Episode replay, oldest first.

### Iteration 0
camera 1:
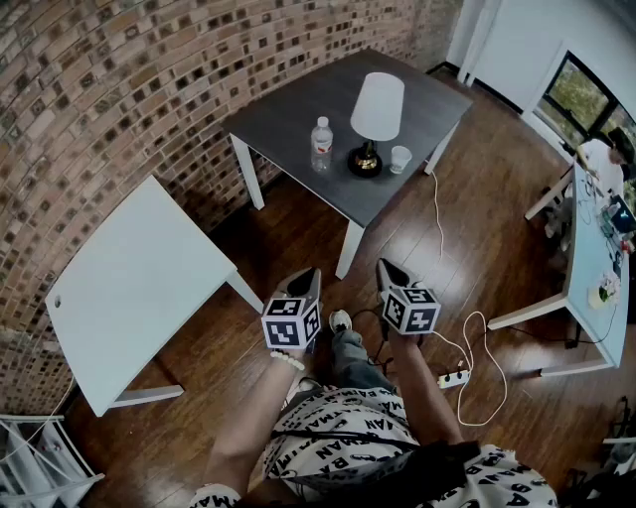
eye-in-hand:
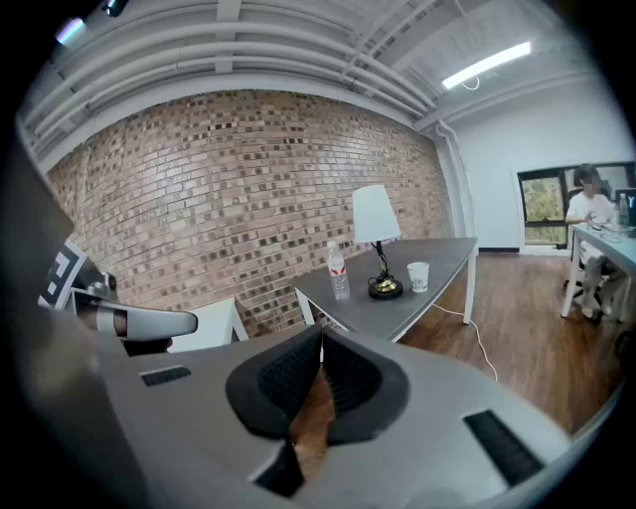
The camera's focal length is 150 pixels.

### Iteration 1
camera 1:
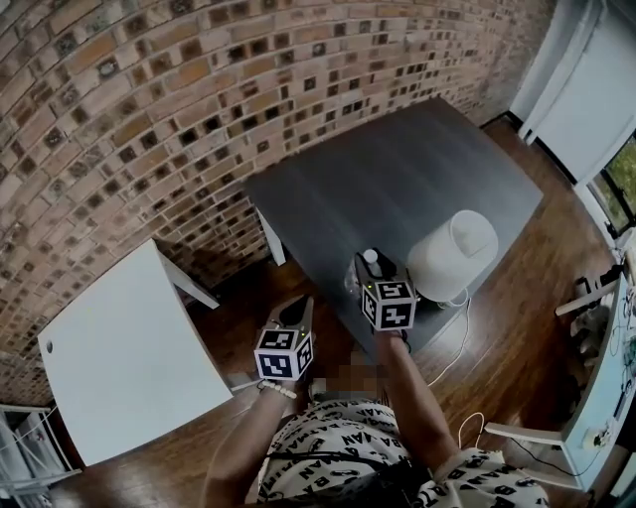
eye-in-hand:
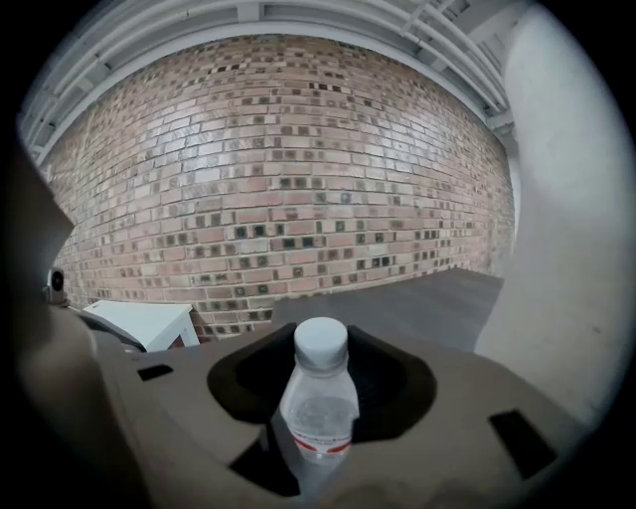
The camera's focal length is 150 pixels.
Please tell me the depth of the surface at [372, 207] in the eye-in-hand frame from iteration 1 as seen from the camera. 0.649 meters
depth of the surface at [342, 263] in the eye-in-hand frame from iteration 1 0.652 meters
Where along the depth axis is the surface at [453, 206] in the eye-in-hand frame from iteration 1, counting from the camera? 0.783 meters
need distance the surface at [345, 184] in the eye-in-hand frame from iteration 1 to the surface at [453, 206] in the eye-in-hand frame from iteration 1 0.812 meters
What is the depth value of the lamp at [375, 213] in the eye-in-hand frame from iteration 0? 0.426 meters
